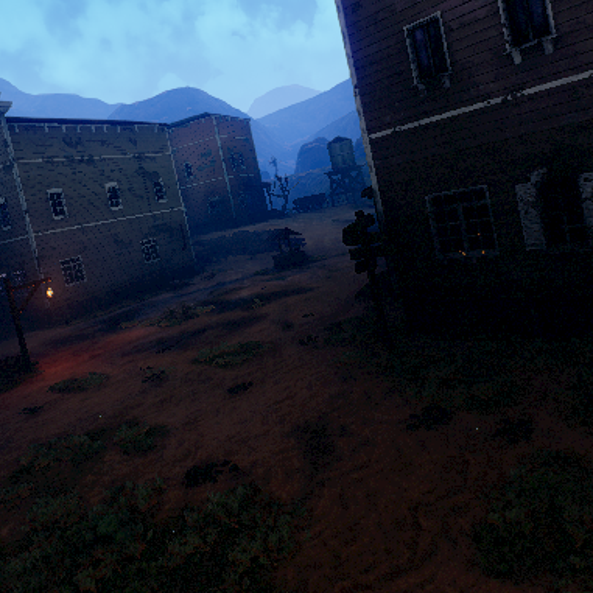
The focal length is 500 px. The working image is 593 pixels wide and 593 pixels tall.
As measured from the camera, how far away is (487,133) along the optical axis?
10.5 metres

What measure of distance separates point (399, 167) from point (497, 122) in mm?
2405

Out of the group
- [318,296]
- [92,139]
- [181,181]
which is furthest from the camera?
[181,181]

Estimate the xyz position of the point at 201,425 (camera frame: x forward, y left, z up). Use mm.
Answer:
(10183, 1933, -2494)

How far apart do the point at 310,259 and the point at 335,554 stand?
25.8 metres

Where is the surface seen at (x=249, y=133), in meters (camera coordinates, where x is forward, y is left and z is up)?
(52.67, 5.26, 18.13)

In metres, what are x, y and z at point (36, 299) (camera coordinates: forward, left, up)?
(26.47, 14.32, -0.09)

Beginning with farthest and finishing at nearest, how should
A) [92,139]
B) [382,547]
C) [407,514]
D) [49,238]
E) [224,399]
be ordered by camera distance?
[92,139], [49,238], [224,399], [407,514], [382,547]

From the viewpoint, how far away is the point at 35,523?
7814 mm

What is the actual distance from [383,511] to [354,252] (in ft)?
22.3

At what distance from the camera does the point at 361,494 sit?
6.93 meters

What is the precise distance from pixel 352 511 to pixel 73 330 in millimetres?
20457

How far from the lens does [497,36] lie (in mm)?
9758

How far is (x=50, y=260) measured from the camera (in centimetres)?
2629

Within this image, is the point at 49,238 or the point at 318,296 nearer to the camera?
the point at 318,296

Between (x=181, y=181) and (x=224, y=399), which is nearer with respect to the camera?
(x=224, y=399)

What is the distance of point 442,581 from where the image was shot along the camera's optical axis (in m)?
5.37

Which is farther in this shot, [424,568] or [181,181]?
[181,181]

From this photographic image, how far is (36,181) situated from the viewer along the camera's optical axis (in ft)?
84.1

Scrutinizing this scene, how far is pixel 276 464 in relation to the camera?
319 inches

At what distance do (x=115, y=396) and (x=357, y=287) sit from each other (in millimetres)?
10309

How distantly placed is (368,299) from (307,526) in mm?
11577

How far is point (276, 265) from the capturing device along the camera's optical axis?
30.6 metres
